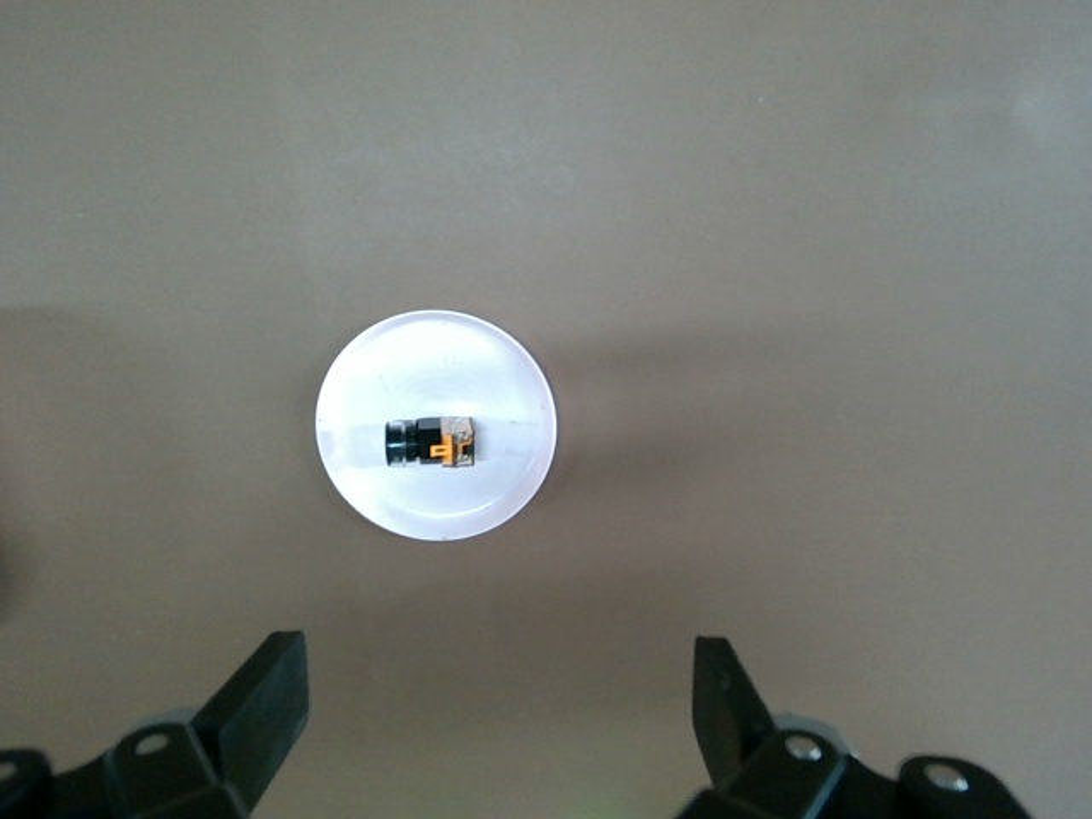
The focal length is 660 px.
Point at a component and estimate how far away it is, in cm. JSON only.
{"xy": [427, 439], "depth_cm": 49.6}
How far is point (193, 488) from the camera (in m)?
0.53
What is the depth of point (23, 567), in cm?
53.9
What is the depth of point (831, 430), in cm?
54.6
